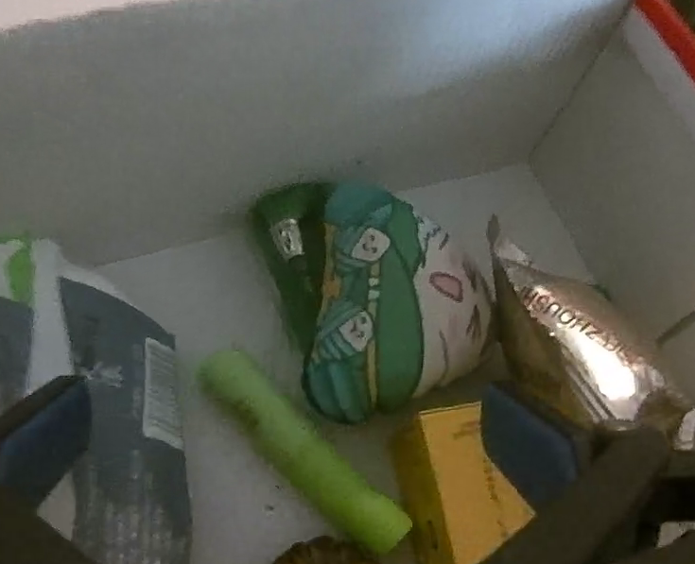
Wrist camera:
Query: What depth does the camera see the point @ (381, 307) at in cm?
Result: 21.1
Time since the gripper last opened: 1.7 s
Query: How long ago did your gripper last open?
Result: 1.7 seconds ago.
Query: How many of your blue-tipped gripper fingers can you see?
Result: Two fingers.
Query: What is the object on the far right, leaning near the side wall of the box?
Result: It is a shiny, brownish-gold packet with dark lettering.
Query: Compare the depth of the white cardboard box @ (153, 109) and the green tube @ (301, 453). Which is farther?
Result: green tube
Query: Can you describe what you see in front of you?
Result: I see the inside of a white box holding several items, including packets, a plush-like object with a printed face, a cylinder and a small carton, with my gripper fingers at the lower edges.
